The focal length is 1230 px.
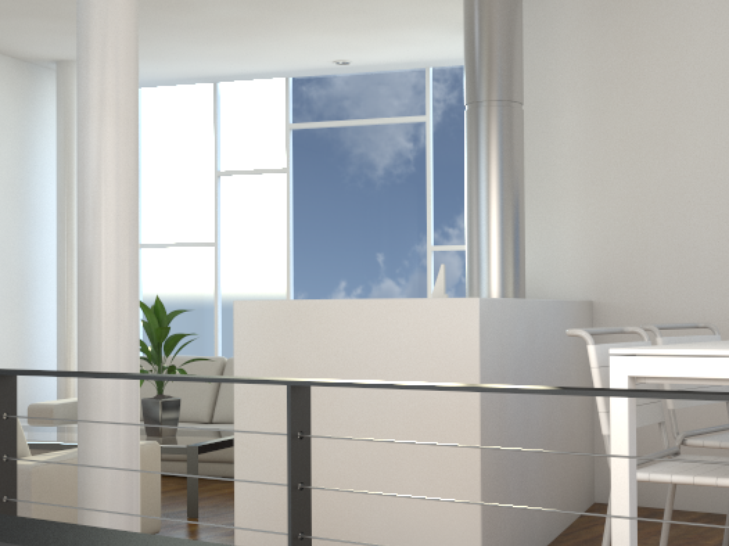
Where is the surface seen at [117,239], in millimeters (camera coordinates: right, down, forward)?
(-595, -82, 2989)

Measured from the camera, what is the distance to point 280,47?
24.5 feet

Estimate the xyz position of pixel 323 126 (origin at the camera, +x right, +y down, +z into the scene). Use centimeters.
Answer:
(-27, -99, 835)

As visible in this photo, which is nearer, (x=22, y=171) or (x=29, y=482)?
(x=29, y=482)

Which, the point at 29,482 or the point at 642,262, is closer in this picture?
the point at 29,482

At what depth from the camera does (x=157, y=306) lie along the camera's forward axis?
5231 mm

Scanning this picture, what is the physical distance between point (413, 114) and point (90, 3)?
17.3ft

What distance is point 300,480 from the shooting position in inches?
72.0

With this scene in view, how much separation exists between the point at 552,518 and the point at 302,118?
4712 millimetres

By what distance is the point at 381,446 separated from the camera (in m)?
3.47

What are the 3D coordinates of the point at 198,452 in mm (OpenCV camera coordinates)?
(-657, 714, 4913)

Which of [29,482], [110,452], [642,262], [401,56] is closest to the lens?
[110,452]

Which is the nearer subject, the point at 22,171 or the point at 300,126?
the point at 22,171

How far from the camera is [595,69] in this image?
5.13 m

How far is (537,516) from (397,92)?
4640 millimetres

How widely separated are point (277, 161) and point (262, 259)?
685 mm

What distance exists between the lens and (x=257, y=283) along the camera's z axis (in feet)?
27.9

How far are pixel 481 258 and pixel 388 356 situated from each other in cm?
107

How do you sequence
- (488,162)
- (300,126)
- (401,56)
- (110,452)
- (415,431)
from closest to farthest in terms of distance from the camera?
(110,452) < (415,431) < (488,162) < (401,56) < (300,126)

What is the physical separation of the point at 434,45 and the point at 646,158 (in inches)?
105

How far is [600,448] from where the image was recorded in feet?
16.7

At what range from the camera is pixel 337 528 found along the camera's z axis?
3.51m

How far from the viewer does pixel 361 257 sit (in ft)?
27.1
